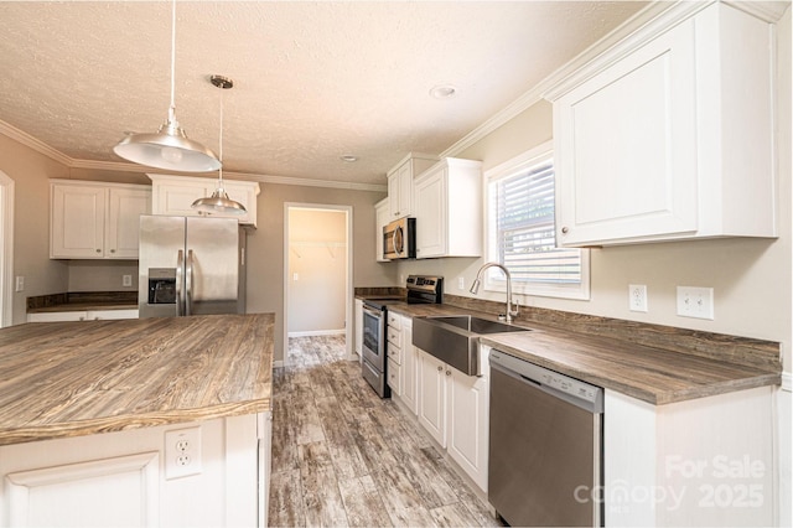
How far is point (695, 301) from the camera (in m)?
1.378
